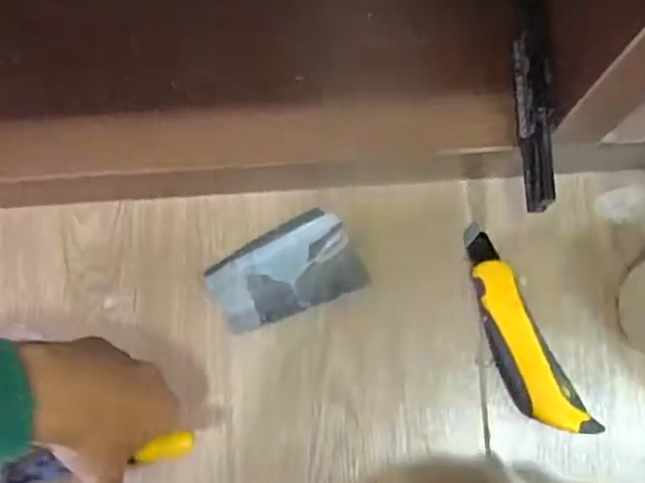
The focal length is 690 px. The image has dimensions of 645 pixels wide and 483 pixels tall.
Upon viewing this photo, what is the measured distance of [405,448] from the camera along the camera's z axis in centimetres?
54.0

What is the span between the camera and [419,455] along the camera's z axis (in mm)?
539

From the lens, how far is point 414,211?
0.568 metres

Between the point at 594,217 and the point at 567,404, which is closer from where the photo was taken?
the point at 567,404

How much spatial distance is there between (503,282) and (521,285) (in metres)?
0.026

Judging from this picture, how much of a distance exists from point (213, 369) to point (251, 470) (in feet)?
0.282

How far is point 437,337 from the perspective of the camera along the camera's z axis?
561 millimetres

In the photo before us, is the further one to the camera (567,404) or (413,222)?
(413,222)

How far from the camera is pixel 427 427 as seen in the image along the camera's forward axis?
545 millimetres

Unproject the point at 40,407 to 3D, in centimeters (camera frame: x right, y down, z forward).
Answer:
(-14.0, 8.3, 33.4)

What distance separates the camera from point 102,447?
37.4 centimetres

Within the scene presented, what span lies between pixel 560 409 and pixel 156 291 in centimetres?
33.0

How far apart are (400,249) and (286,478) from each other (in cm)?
20.6

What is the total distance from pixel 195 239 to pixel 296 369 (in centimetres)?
13.5

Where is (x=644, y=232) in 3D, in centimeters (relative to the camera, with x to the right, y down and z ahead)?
(26.0, -0.6, 57.0)

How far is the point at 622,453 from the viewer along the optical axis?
1.765ft

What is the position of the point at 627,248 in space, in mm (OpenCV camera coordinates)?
(247, 7, 571)

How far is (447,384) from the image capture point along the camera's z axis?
0.553 metres

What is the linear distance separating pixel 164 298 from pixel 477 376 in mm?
261

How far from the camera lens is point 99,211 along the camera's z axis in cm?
57.4
